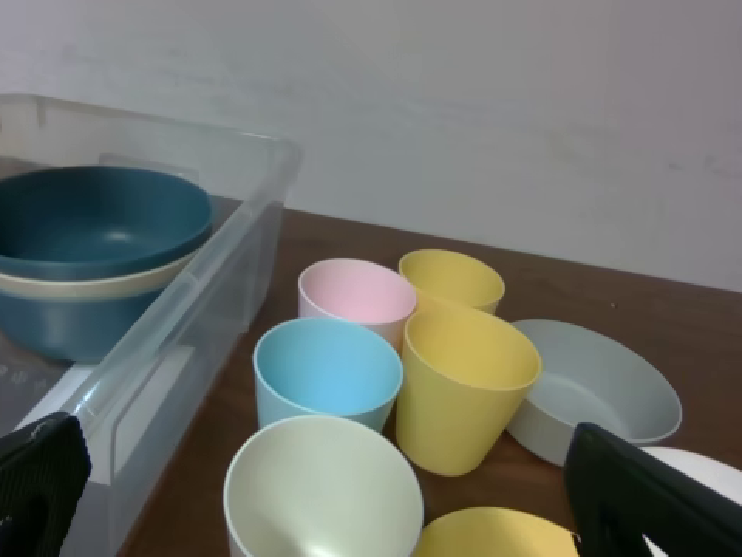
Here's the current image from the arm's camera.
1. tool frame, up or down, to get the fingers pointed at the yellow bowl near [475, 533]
down
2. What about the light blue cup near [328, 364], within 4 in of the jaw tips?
no
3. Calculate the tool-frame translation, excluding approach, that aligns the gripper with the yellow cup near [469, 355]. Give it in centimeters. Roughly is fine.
right by 10 cm and down by 11 cm
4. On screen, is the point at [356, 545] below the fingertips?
yes
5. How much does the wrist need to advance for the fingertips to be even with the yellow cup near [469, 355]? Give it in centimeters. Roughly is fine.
20 cm
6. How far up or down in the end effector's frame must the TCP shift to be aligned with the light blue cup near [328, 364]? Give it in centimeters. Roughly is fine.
down by 10 cm
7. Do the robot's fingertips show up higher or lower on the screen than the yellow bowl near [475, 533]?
higher
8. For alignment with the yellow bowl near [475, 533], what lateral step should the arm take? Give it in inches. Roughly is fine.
right by 3 in
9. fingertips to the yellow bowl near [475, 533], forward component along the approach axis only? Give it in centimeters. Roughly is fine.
9 cm
